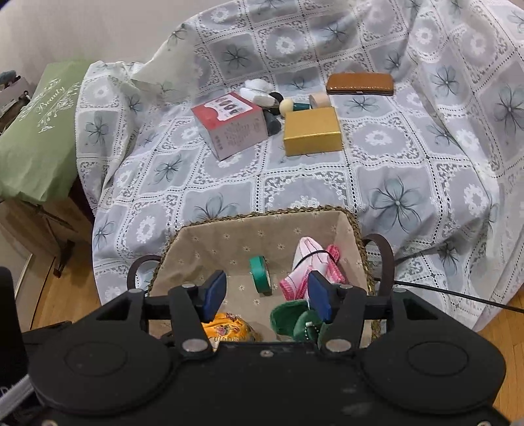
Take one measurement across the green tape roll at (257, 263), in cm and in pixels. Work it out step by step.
Physical size ≈ 5.2 cm
Opposite edges: (255, 257), (265, 295)
Apparent size = √((265 − 255)² + (295 − 257)²) = 39 px
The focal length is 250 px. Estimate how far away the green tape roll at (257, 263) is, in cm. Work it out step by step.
Distance = focal length × physical size / apparent size = 250 × 5.2 / 39 = 33.3 cm
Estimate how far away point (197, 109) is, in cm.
43.2
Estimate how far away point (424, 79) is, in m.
0.338
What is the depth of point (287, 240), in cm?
31.3
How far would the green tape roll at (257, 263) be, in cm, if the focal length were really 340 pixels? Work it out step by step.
Distance = focal length × physical size / apparent size = 340 × 5.2 / 39 = 45.3 cm
